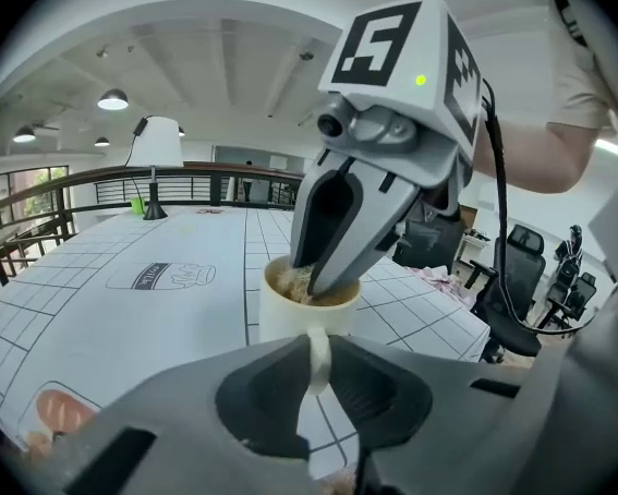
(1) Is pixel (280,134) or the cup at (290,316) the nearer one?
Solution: The cup at (290,316), by the look of it.
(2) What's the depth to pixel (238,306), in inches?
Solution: Close to 8.0 in.
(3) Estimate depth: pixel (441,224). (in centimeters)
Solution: Roughly 103.6 cm from the viewpoint.
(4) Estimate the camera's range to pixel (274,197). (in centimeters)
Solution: It's about 554.7 cm away.
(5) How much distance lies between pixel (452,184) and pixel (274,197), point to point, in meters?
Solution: Close to 5.868 m.
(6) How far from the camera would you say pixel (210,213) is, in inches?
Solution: 26.1 in from the camera.
